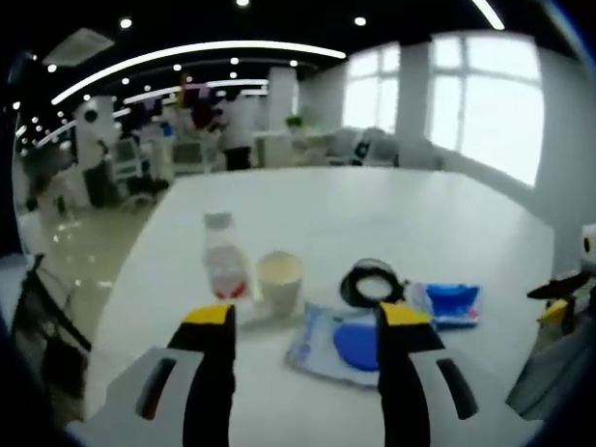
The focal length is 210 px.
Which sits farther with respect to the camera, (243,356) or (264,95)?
(264,95)

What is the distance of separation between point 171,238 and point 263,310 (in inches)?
12.33

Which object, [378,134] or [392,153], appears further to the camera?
[378,134]

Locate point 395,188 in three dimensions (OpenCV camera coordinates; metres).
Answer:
(0.452, -0.162, 0.871)

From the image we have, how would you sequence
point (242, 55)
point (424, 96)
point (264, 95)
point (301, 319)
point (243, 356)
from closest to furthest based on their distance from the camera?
point (243, 356) < point (301, 319) < point (424, 96) < point (242, 55) < point (264, 95)

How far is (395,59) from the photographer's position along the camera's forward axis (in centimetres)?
232.2

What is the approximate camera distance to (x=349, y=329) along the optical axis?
25.6cm

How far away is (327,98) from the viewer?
4.543 m

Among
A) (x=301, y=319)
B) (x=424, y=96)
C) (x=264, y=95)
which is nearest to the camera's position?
(x=301, y=319)

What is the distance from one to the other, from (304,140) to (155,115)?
2510 mm

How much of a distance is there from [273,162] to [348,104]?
2363 millimetres

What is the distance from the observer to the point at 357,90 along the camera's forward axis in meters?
3.477

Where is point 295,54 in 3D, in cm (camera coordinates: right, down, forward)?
(-10.9, -424.8, 389.1)

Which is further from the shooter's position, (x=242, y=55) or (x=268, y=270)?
(x=242, y=55)

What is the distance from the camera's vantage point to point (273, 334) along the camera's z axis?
25.7 cm

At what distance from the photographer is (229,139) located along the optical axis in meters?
2.291

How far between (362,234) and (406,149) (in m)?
1.258

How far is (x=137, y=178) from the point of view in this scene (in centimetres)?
211.0

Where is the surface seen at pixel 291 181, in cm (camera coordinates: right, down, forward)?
(-2.9, -18.1, 86.5)

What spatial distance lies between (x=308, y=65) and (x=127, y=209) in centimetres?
521.5

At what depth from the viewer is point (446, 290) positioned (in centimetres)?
27.8

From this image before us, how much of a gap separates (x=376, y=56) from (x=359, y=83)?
740 mm

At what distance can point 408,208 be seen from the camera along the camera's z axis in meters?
0.680
